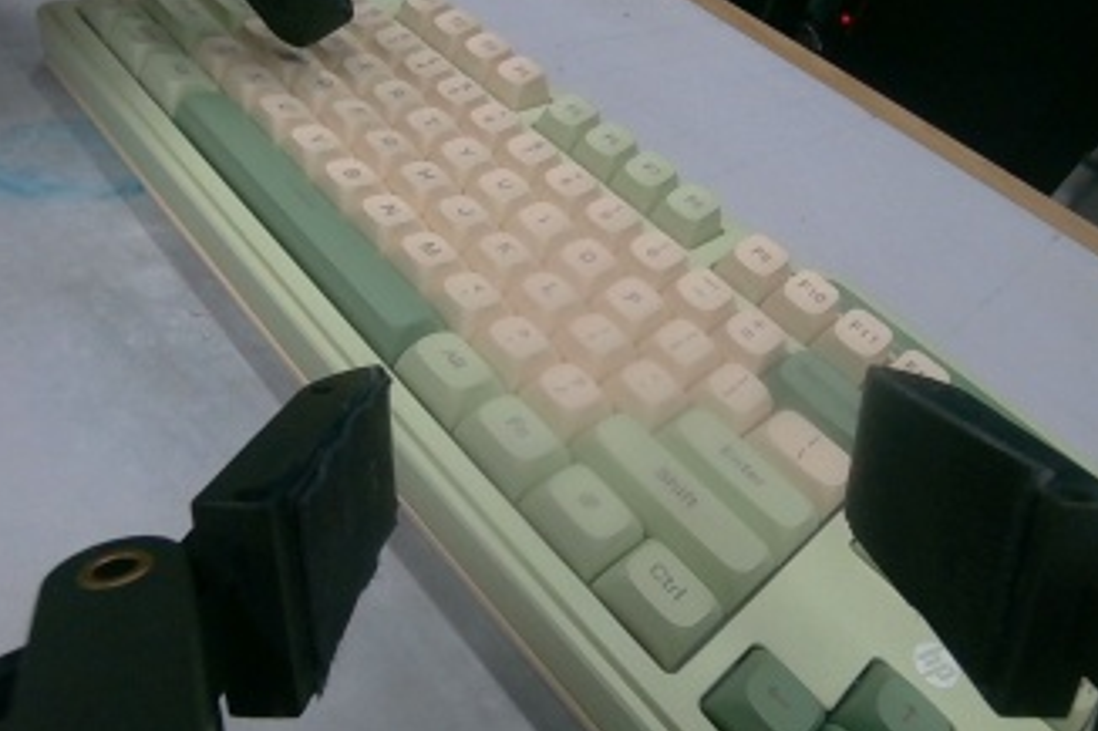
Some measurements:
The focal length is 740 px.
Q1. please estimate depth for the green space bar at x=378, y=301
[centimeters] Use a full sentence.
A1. The z-distance from the camera to the green space bar at x=378, y=301 is 18.1cm.

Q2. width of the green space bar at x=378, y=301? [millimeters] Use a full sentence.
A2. The width of the green space bar at x=378, y=301 is 16mm.

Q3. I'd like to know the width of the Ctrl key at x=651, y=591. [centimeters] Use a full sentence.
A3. The Ctrl key at x=651, y=591 is roughly 2.2cm across.

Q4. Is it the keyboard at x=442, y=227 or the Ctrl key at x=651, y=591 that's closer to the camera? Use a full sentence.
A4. Of the keyboard at x=442, y=227 and the Ctrl key at x=651, y=591, the one in front from the camera's view is the Ctrl key.

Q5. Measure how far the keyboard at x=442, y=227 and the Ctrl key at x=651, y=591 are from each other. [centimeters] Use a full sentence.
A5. As the crow flies, the keyboard at x=442, y=227 to the Ctrl key at x=651, y=591 is 11.9cm.

